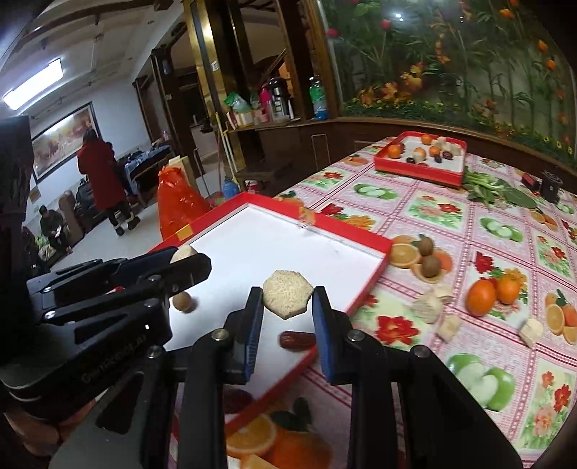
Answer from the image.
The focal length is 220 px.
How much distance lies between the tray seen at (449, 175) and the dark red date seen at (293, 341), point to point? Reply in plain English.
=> They're about 0.396 meters apart.
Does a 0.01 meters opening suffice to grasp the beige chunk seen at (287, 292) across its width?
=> No.
